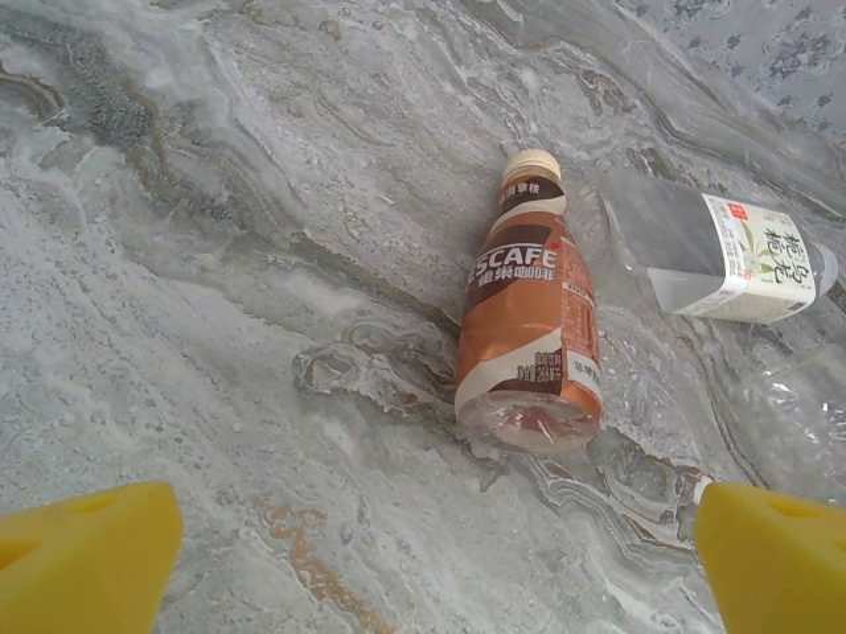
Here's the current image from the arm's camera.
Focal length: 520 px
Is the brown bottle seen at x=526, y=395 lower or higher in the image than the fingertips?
higher

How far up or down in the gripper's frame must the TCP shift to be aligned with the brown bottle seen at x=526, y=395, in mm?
down: 34

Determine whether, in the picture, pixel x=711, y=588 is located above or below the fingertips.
below

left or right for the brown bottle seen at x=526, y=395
right

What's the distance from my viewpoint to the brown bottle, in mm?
187

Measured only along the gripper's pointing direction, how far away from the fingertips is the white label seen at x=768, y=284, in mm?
203

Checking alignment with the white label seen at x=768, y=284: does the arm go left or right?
right

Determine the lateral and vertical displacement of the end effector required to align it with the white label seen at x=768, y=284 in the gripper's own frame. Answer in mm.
right: 188, down: 36

